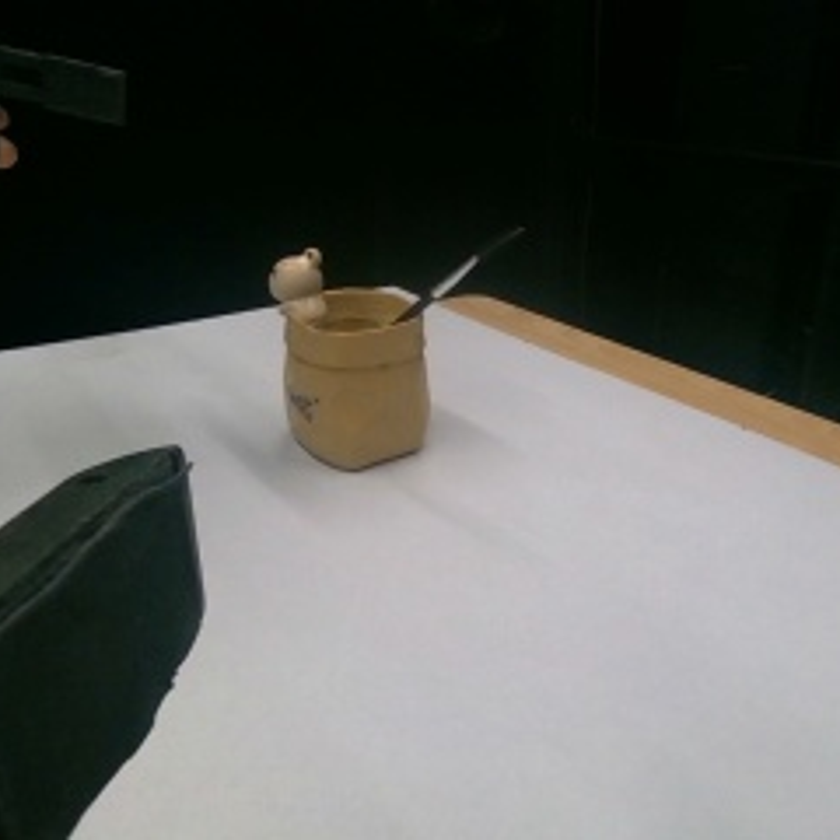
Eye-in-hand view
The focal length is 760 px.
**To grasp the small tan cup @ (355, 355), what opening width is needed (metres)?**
about 0.073 m

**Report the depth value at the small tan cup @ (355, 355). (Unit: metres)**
about 0.374 m

